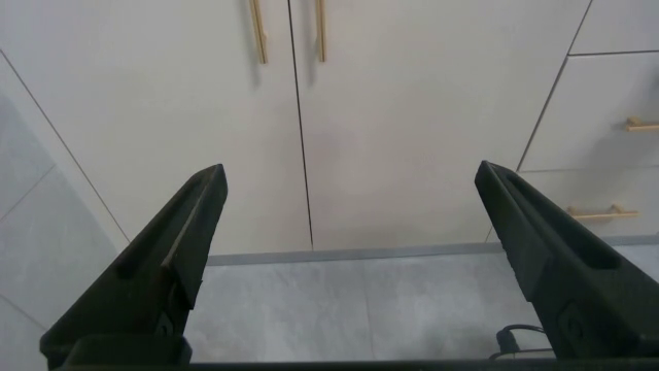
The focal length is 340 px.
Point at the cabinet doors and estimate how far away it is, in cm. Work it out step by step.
Position in the image: (412, 124)
Endpoints: (304, 124), (533, 124)
Size in the image = 533 - 304 = 229 px
Physical size ≈ 40.1 cm
Depth = focal length × physical size / size in the image = 340 × 40.1 / 229 = 59.5 cm
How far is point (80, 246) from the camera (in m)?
0.662
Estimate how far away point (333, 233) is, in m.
0.773
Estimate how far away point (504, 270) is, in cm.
86.0
